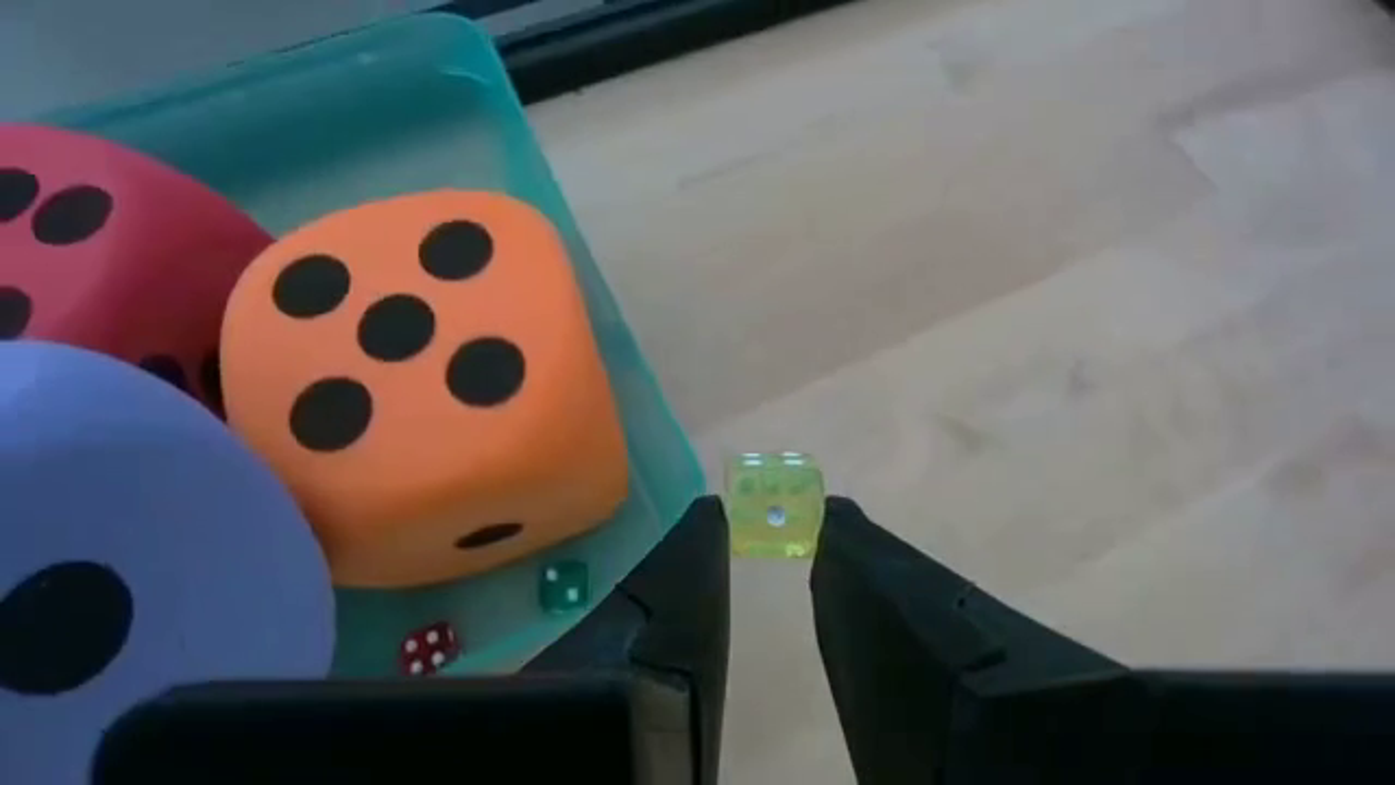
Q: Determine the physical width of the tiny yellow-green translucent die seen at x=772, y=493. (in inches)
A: 0.6 inches
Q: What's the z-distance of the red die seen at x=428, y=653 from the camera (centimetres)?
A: 20.3 centimetres
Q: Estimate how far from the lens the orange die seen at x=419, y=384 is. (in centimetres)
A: 14.9 centimetres
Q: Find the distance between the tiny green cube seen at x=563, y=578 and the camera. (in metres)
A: 0.212 metres
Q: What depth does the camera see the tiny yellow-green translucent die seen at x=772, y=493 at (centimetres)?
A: 10.4 centimetres
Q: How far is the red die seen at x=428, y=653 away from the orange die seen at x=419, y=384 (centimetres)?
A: 9.6 centimetres
